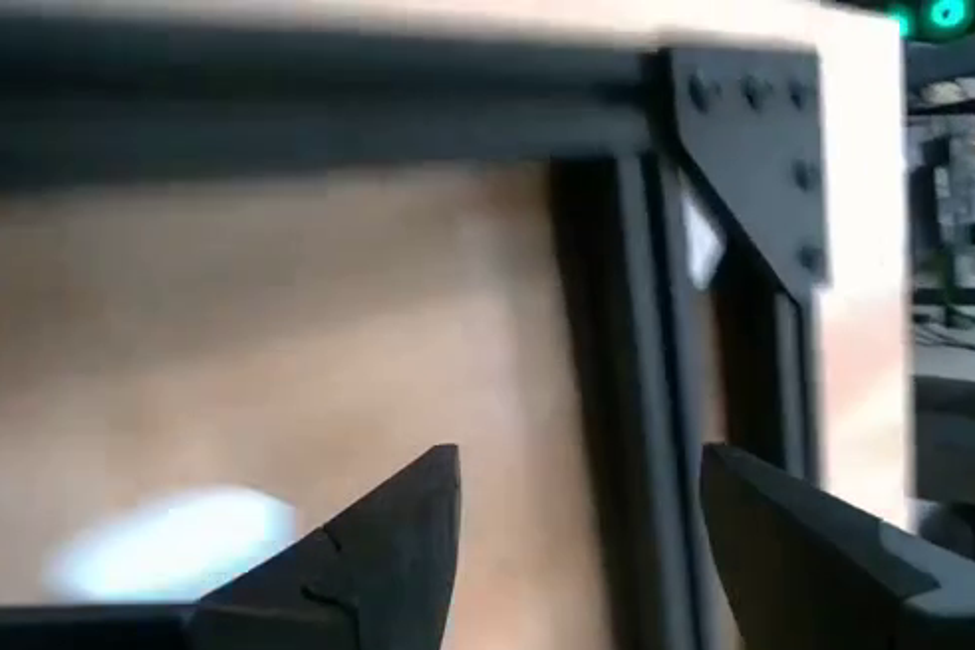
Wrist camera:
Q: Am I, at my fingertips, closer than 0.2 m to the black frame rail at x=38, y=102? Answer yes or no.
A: yes
